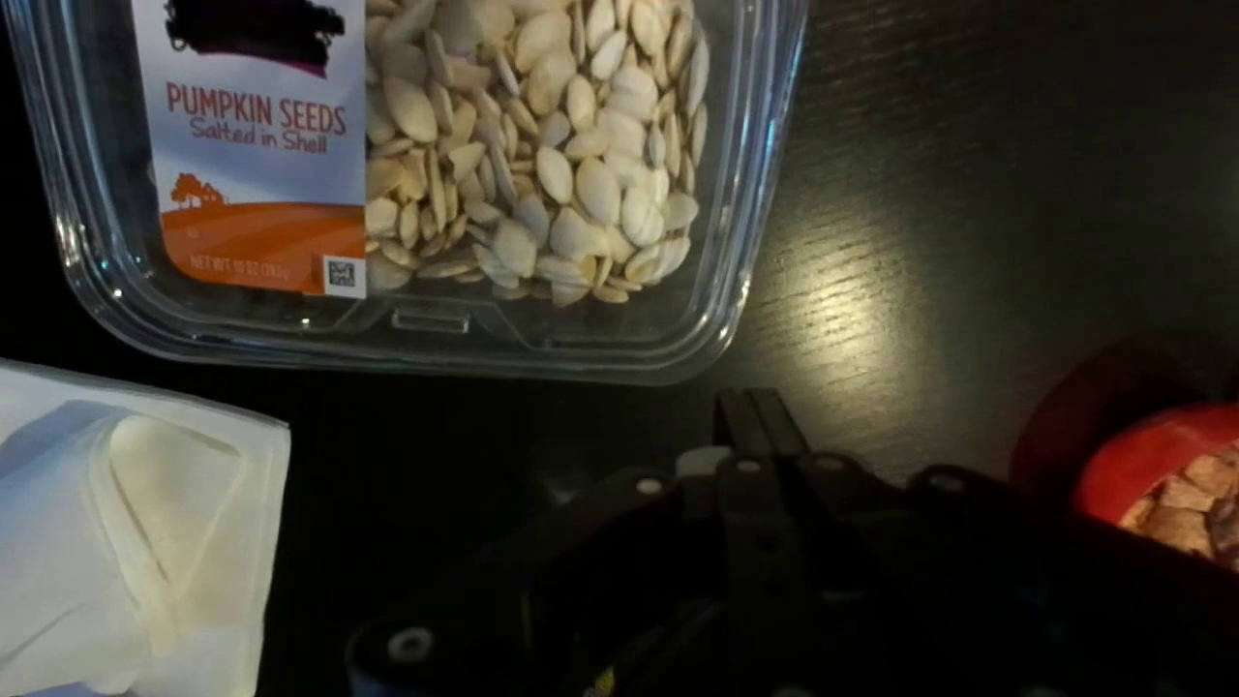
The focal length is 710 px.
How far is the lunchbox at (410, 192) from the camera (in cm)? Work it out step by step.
True size ≈ 20.3 cm
Edge pixels: (46, 192), (771, 192)
Apparent size = 771 - 46 = 725 px
Distance from the camera = focal length · true size / apparent size = 710 · 20.3 / 725 = 19.9 cm
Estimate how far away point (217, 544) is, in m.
0.31
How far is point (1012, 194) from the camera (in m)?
0.28
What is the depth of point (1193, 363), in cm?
32.9
